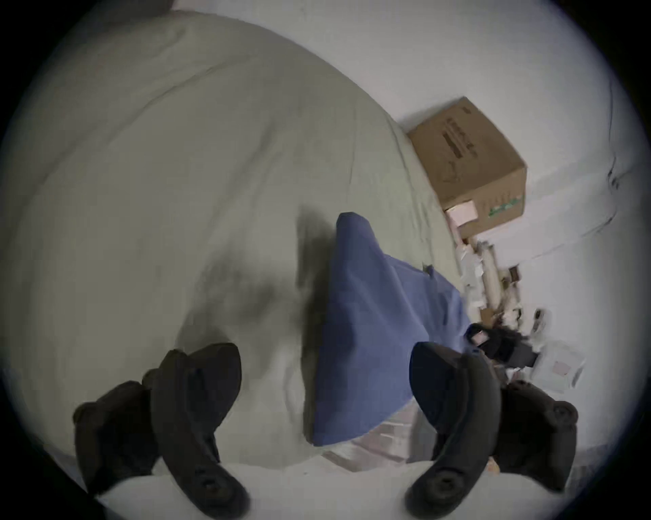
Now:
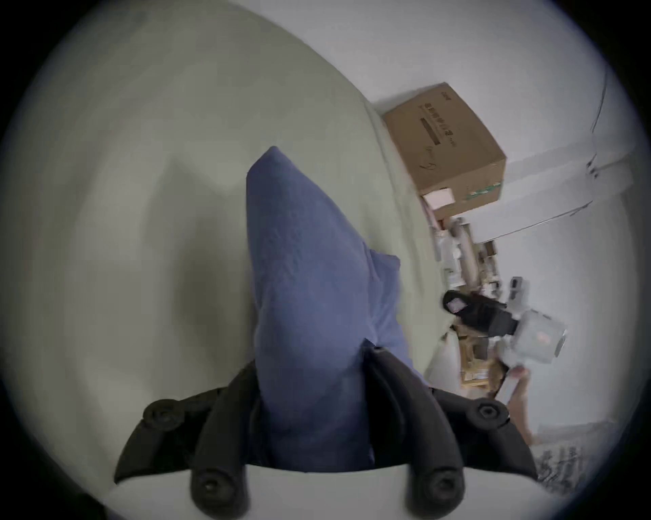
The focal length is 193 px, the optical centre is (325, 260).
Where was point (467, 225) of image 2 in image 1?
[491, 247]
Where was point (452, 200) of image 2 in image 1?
[475, 216]
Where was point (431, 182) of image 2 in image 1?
[454, 195]
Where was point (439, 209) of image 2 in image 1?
[463, 226]
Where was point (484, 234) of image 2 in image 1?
[509, 258]
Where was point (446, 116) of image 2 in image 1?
[467, 130]
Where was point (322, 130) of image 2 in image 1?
[340, 123]
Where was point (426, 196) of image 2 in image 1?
[450, 211]
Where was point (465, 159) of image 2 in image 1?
[487, 171]
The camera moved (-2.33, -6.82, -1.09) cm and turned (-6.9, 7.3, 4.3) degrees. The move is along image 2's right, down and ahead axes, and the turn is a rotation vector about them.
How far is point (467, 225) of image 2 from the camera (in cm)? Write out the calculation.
Same point in image 1: (491, 247)
Lens distortion: too large to triangulate
Depth: about 154.1 cm
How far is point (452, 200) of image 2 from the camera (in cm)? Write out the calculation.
Same point in image 1: (475, 216)
Lens distortion: too large to triangulate
Depth: about 89.4 cm
